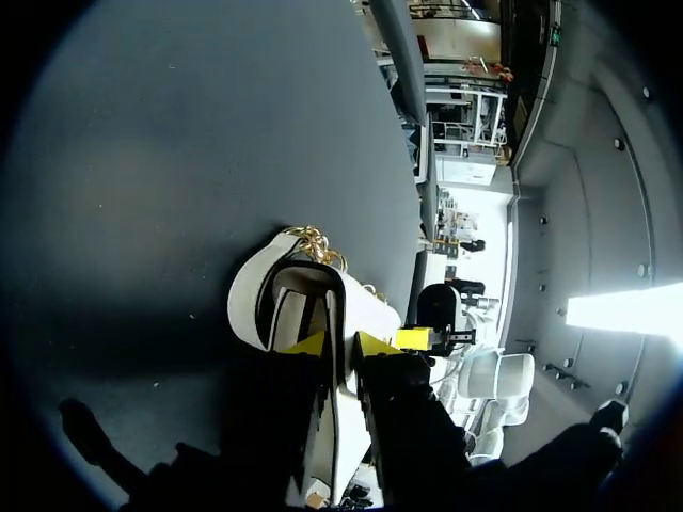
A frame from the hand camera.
Q: Looking at this photo, what's the depth of the surface at [326, 100] (inches)?
A: Roughly 6.1 inches.
Q: Depth reading at the surface at [344, 120] (inches)?
A: Looks like 7.4 inches.
Q: Find the distance between the surface at [342, 219] and the camera. (Unit: inches)
A: About 8.3 inches.
Q: How much greater is the camera distance to the surface at [490, 174] than to the surface at [469, 116] (inches)?
A: Around 47.1 inches, I think.
Q: Compute the depth of the surface at [248, 253] in camera coordinates. (Unit: inches)
A: Somewhere near 4.4 inches.
Q: What is the distance between the camera and the surface at [526, 243] (inches)?
A: The camera is 171.1 inches from the surface at [526, 243].
